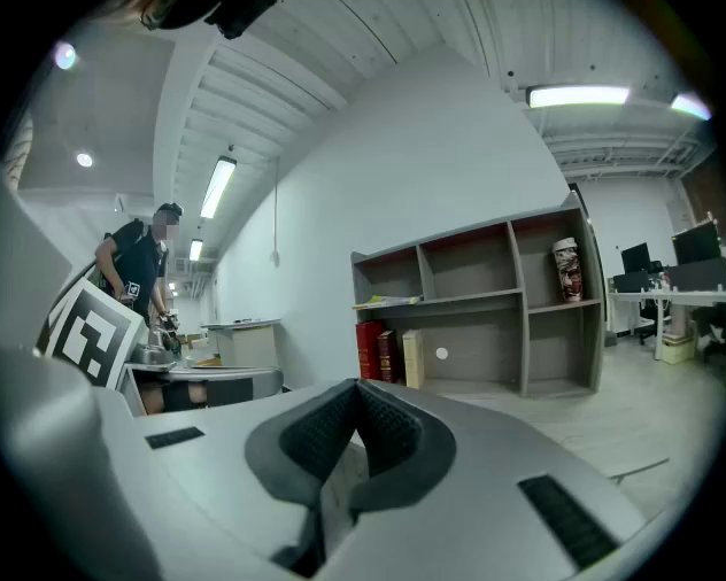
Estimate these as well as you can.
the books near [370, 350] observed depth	0.671 meters.
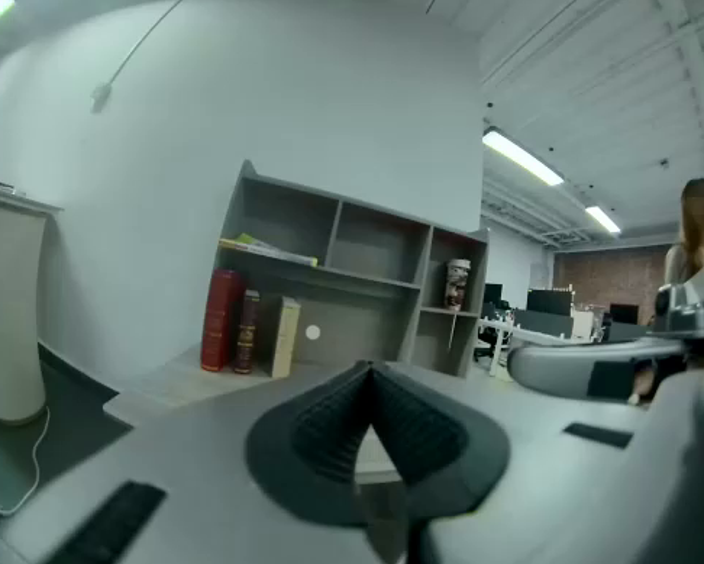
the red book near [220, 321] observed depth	0.524 meters.
